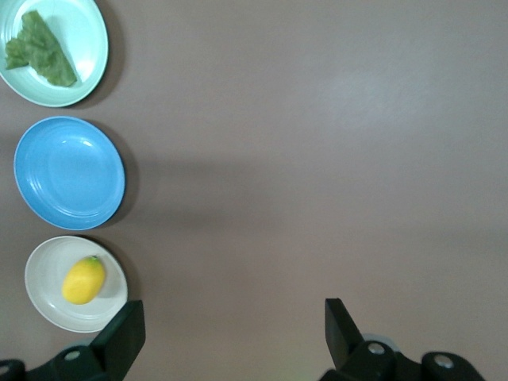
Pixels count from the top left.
quick one: in the image, would the green wrinkly lettuce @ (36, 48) go down or up to get to the lemon? Down
I'm curious, is the lemon wider than 110 millimeters? No
